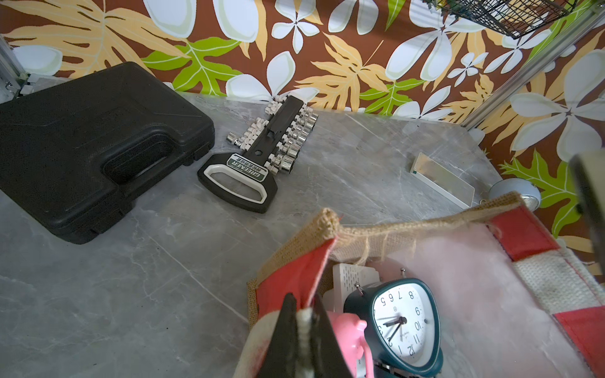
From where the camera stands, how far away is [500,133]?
0.712 metres

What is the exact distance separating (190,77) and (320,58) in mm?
288

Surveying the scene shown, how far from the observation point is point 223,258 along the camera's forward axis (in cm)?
30.8

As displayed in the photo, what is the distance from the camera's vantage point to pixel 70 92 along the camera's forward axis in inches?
11.66

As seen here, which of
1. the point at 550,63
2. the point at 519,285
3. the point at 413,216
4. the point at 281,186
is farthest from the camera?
the point at 550,63

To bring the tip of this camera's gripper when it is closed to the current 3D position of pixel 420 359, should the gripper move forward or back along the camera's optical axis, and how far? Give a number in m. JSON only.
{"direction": "forward", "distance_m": 0.110}

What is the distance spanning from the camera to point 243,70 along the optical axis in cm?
46.7

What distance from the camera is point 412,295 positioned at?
0.776ft

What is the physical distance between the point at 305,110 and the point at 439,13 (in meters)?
0.343

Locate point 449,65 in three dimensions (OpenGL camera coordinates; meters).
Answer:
(0.402, 0.307, -0.573)

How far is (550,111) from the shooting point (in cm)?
60.0

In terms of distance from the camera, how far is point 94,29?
1.172 ft

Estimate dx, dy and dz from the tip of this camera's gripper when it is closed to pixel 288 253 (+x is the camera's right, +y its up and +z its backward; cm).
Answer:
(-0.7, 1.5, -2.6)

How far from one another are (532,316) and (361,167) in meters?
0.355

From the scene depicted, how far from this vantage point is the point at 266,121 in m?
0.453

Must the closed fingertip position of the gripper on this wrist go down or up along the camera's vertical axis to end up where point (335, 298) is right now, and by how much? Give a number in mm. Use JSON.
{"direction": "down", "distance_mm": 68}

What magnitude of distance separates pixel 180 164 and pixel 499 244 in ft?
1.290

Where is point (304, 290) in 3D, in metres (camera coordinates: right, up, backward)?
(0.001, -0.040, -0.088)

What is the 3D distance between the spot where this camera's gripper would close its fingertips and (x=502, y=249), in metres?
0.186

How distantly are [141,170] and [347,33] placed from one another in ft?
1.507

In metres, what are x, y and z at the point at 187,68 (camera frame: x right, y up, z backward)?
(-0.234, 0.230, -0.438)

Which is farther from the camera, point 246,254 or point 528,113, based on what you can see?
point 528,113

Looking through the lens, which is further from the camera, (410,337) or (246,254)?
(246,254)

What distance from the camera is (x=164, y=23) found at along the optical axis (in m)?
0.371

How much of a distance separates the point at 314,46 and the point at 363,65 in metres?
0.138

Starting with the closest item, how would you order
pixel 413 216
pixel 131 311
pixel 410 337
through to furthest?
pixel 410 337, pixel 131 311, pixel 413 216

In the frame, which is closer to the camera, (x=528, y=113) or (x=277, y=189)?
(x=277, y=189)
